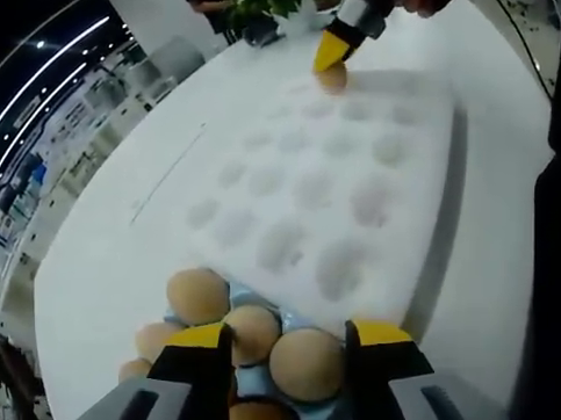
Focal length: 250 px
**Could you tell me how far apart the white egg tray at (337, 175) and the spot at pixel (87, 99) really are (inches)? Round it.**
204 inches

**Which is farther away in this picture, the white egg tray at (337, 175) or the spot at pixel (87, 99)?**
the spot at pixel (87, 99)

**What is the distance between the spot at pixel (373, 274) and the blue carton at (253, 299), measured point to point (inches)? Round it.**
3 inches

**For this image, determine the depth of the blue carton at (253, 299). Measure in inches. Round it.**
6 inches

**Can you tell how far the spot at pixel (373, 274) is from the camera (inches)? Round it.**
5 inches

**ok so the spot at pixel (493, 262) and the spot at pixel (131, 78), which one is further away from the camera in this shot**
the spot at pixel (131, 78)

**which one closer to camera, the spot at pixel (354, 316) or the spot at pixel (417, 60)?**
the spot at pixel (354, 316)

